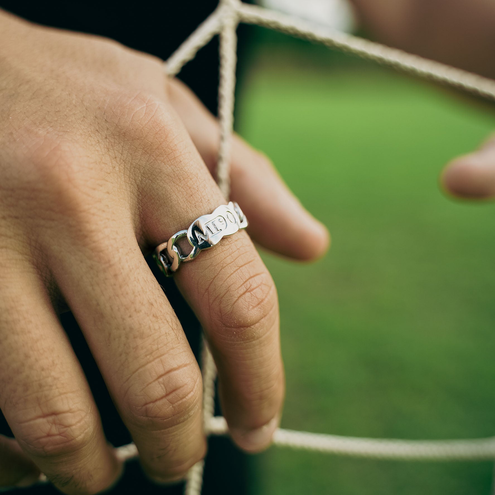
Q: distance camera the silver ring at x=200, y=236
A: 13.7 cm
